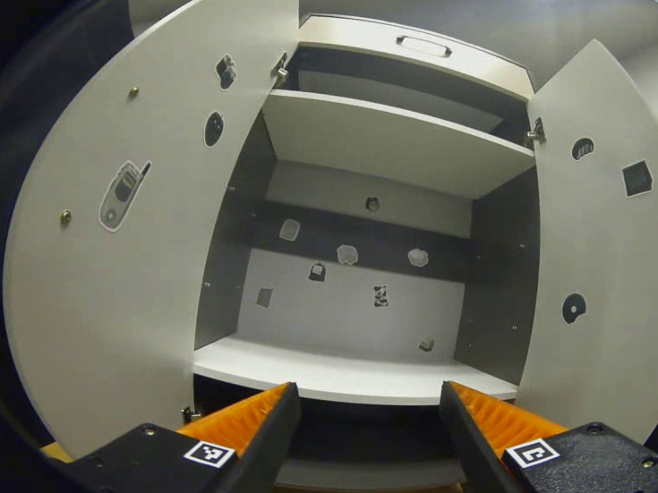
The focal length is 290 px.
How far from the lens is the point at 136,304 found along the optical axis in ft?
0.62

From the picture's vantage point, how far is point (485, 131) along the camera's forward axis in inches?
21.41

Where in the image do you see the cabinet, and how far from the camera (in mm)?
[374,147], 495 mm

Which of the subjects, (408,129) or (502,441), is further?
(408,129)

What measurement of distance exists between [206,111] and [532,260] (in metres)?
0.49

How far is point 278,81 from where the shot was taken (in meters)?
0.40

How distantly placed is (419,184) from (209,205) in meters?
0.47

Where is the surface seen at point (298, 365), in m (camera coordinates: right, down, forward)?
(-0.053, 0.209, 0.410)

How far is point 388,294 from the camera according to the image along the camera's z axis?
0.59 metres

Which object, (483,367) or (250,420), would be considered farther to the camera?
(483,367)

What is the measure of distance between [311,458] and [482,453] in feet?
1.52

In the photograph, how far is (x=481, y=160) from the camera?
0.44 meters

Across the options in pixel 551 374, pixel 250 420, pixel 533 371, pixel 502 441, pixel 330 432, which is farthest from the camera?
pixel 330 432

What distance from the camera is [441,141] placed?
0.42 metres

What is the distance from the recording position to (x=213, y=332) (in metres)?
0.43

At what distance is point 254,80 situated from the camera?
30.8 centimetres

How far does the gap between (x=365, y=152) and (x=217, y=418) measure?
529 mm

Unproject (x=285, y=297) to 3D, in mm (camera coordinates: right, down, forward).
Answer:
(-94, 120, 588)

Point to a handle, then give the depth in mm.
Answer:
(423, 46), 407 mm
